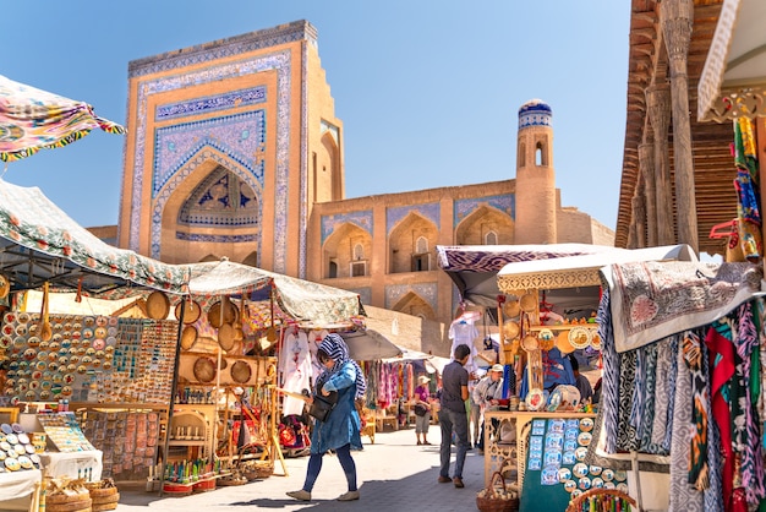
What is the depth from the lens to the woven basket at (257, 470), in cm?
791.0
